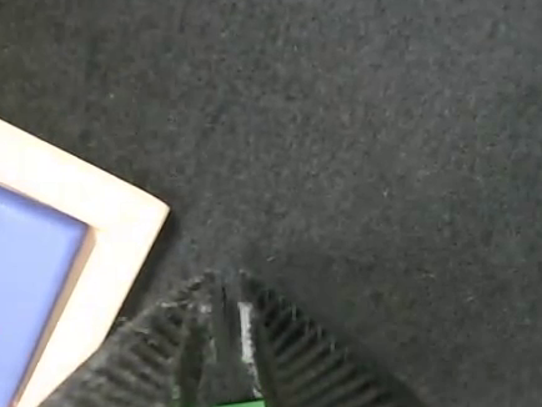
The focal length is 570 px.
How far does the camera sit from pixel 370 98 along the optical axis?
12.6 cm

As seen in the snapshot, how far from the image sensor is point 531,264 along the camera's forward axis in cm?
13.6

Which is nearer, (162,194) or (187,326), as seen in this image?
(187,326)

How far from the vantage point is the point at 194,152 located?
0.417ft

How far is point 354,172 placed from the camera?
0.426 feet

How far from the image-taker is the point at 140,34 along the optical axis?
12.1cm

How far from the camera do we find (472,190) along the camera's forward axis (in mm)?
132

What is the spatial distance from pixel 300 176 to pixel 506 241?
52 mm

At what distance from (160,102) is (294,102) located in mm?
29

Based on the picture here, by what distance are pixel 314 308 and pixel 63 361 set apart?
6.0 cm

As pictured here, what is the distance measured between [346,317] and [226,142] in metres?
0.051

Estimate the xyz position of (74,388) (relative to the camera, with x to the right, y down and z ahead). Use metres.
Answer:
(-0.032, 0.031, 0.093)

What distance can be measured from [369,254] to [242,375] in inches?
1.69

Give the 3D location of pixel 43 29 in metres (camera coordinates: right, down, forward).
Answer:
(-0.048, -0.036, 0.119)

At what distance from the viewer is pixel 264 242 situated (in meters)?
0.133

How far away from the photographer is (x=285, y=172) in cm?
12.9

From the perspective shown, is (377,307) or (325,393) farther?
(377,307)

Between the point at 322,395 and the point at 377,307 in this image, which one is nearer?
the point at 322,395

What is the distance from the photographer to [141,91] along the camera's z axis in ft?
0.405

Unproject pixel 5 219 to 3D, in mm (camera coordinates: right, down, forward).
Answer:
(-57, 3, 122)

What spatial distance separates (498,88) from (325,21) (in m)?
0.041
